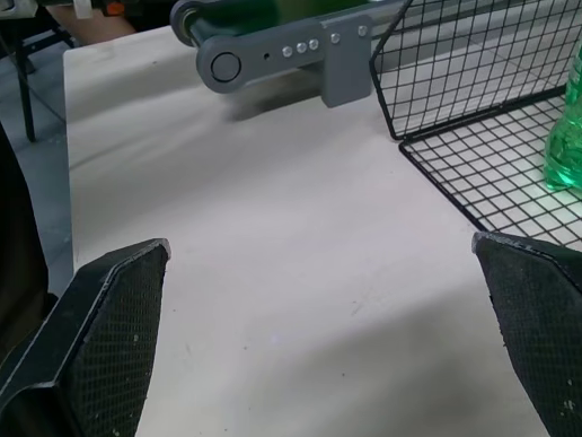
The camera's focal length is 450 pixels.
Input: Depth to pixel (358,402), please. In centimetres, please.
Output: The camera is 18.9 cm from pixel (358,402).
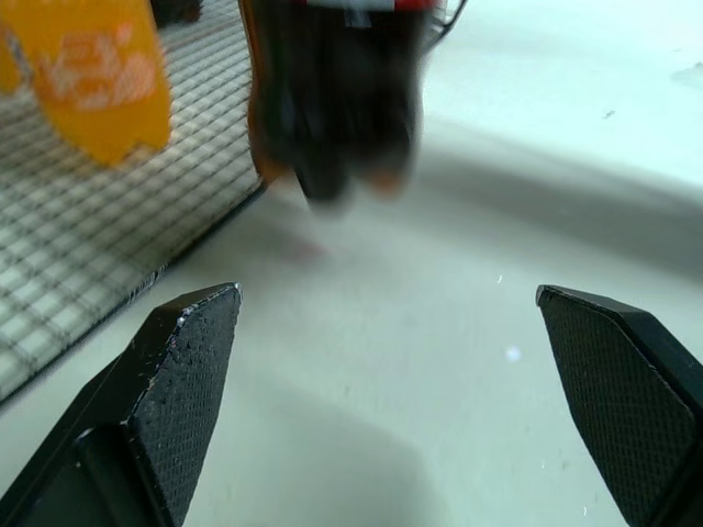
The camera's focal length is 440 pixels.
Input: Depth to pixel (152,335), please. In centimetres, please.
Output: The camera is 7.0 cm from pixel (152,335).
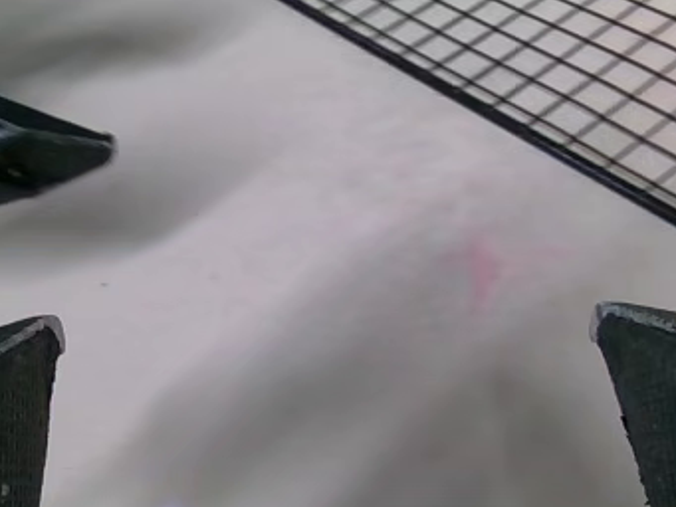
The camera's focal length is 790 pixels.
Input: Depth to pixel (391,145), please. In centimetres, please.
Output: The camera is 22.9 cm from pixel (391,145).
